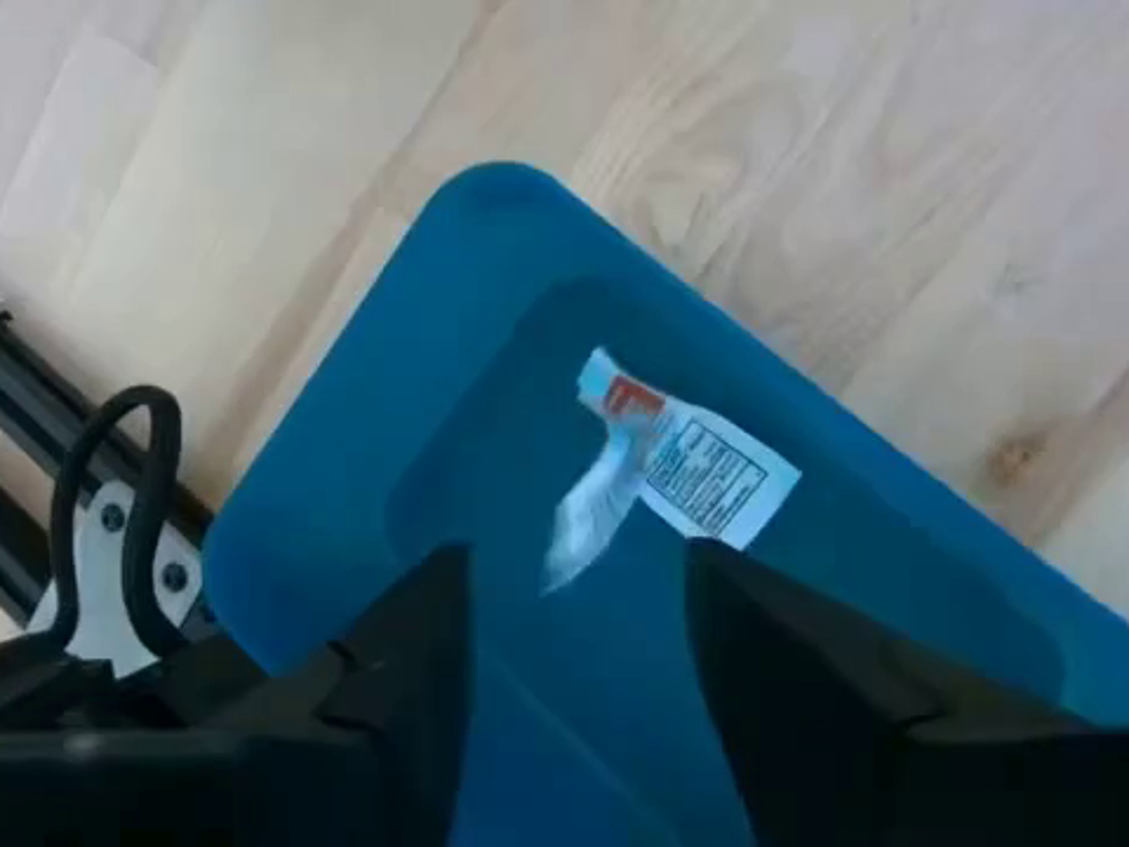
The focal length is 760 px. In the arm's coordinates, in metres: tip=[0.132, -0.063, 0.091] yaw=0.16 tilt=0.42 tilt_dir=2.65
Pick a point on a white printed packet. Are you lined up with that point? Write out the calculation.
White printed packet: at (680, 462)
Where the gripper would land: (670, 463)
Offset right in the picture: about 0.003 m
Offset up in the picture: about 0.001 m
Picture right, in the arm's axes = (cos(yaw), sin(yaw)) = (cos(0.16), sin(0.16)) = (0.987, 0.159)
Picture up, in the arm's axes = (-sin(yaw), cos(yaw)) = (-0.159, 0.987)
Move = offset right * picture right + offset up * picture up = 0.003 * (0.987, 0.159) + 0.001 * (-0.159, 0.987) = (0.003, 0.001) m
Goal = tip + move = (0.132, -0.063) + (0.003, 0.001) = (0.135, -0.062) m
Length of the move = sqrt(0.003^2 + 0.001^2) = 0.003 m
Lined up (within 0.02 m)? 0.003 < 0.02, so yes
